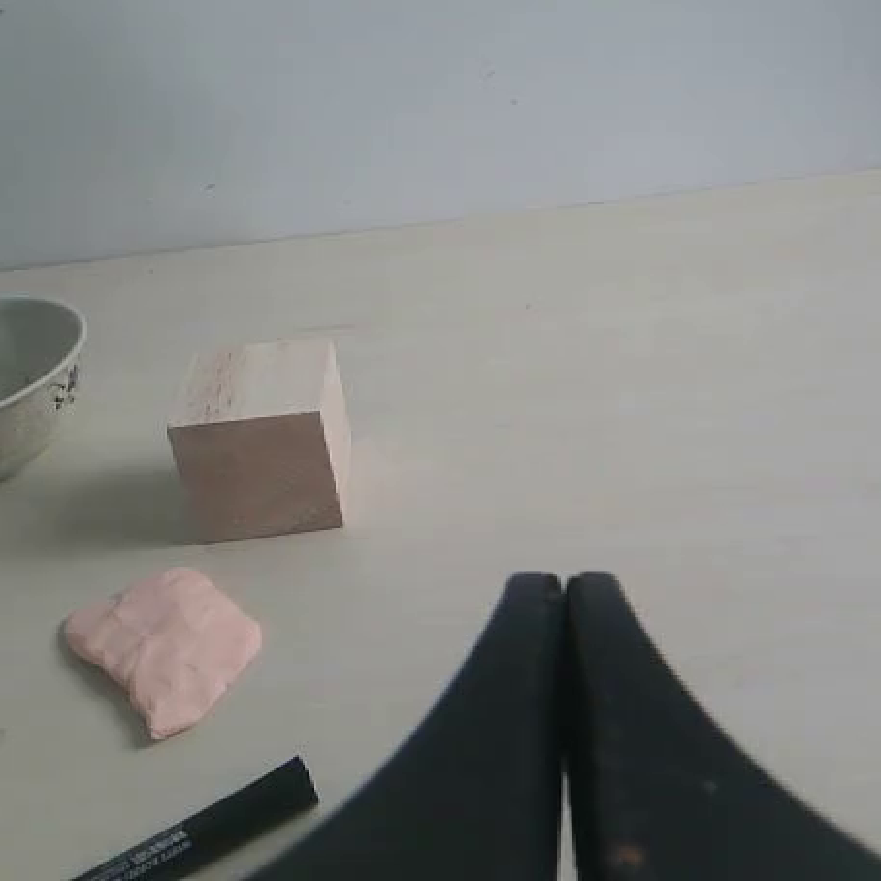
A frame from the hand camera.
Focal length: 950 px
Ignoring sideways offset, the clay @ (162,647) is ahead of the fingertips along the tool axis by 19.4 centimetres.
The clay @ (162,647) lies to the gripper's left.
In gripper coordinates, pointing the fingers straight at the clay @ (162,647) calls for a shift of 14.1 centimetres to the left and 13.9 centimetres down.
